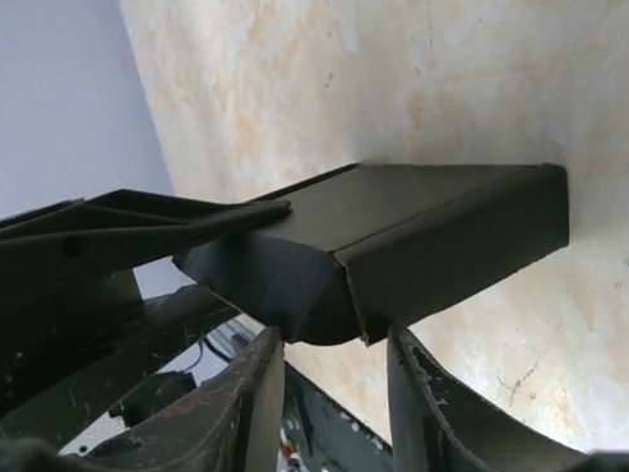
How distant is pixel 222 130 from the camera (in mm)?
478

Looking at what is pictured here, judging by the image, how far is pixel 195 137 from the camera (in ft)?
1.869

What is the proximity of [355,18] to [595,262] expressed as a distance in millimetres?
149

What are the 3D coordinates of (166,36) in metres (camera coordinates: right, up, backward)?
(-0.142, 0.193, -0.552)

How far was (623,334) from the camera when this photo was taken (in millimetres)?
161

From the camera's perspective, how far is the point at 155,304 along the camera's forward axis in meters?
0.241

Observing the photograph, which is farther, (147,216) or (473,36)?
(147,216)

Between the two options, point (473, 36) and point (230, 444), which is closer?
point (230, 444)

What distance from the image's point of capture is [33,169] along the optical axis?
2.394 ft

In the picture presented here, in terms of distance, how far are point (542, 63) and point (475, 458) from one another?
13.8 cm

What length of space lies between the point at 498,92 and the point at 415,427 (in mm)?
133

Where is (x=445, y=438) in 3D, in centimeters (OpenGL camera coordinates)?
(1.8, -2.7, -7.3)

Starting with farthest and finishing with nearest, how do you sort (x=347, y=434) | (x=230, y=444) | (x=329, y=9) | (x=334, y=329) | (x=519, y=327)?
(x=347, y=434), (x=329, y=9), (x=519, y=327), (x=334, y=329), (x=230, y=444)

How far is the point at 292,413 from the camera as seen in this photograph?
51.3cm

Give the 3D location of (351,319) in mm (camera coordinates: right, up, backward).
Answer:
(10, -22, -142)

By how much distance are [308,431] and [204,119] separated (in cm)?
30.0

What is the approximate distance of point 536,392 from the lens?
0.206 metres

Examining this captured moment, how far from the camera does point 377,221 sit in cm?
15.9

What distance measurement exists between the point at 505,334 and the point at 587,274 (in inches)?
2.11

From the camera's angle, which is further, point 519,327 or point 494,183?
point 519,327

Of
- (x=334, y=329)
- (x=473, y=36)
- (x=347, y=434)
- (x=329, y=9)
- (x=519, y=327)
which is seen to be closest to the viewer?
(x=334, y=329)

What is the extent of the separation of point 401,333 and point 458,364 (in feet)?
0.439

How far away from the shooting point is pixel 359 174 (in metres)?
0.251
